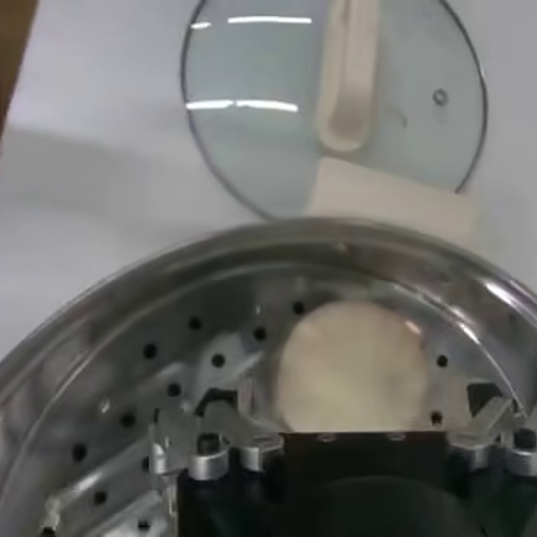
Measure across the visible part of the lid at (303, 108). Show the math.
Physical span ~ 28.0 cm
Endpoints: (187, 108), (486, 108)
Apparent span = 486 - 187 = 299 px
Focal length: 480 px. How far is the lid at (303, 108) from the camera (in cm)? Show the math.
Distance from the camera = focal length * physical span / apparent span = 480 * 28.0 / 299 = 44.9 cm
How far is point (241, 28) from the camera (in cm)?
43.1
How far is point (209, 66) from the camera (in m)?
0.420
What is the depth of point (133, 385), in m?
0.230
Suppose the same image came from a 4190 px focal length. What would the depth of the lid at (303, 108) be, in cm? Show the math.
Distance from the camera = focal length * physical span / apparent span = 4190 * 28.0 / 299 = 392.4 cm
